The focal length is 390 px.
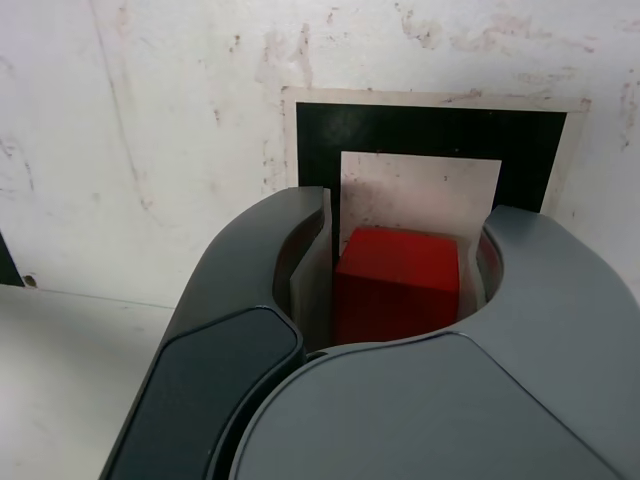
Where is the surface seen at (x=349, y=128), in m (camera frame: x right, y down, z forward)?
(0.013, -0.044, 0.153)

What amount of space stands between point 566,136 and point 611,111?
0.048 ft

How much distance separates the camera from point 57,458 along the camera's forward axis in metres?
0.329

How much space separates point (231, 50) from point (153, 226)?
0.310ft

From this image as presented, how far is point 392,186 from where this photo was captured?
0.160 meters

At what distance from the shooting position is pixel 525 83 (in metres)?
0.133

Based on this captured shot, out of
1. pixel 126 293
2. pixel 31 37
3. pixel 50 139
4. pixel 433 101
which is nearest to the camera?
pixel 433 101

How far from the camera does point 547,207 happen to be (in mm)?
151

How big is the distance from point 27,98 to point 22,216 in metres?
0.068

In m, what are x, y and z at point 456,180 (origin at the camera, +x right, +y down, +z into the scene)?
(0.055, -0.024, 0.153)

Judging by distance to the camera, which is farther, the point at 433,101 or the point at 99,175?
the point at 99,175

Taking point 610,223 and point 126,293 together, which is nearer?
point 610,223

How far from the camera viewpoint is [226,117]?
0.161m

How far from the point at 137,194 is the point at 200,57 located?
0.243 ft

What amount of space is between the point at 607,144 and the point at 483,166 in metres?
0.041

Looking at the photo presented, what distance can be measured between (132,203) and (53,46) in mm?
72

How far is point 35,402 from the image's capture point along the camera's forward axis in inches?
11.62

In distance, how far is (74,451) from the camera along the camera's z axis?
318 millimetres

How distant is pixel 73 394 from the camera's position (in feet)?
0.919

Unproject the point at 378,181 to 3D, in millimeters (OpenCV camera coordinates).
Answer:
(25, -24, 160)

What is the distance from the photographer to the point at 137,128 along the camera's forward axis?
0.563 feet

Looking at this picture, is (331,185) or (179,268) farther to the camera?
(179,268)

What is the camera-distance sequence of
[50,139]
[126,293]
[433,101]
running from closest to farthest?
[433,101] < [50,139] < [126,293]
